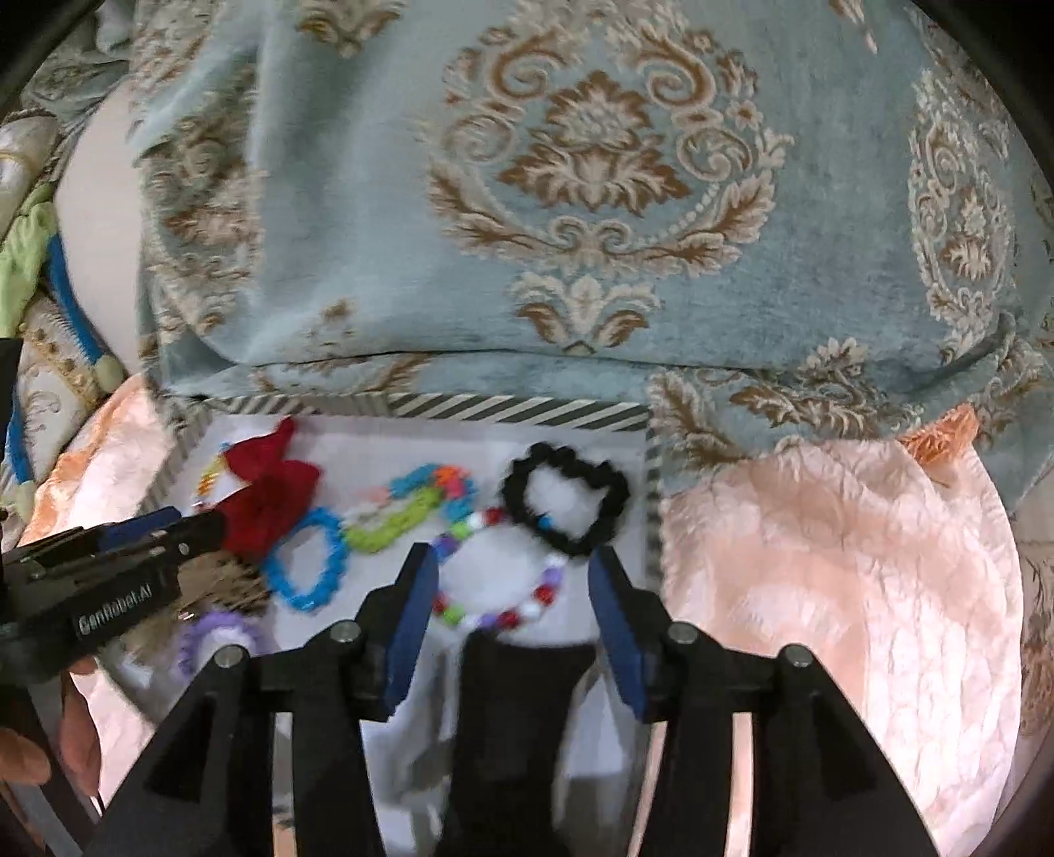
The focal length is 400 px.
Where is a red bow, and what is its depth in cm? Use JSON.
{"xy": [265, 510], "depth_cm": 19.7}
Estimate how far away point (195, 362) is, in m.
0.298
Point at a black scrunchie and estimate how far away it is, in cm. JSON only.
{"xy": [561, 459], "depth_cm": 21.1}
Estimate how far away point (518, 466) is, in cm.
21.1
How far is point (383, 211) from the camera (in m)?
0.211
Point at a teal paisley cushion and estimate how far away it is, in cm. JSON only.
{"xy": [766, 221], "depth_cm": 16.0}
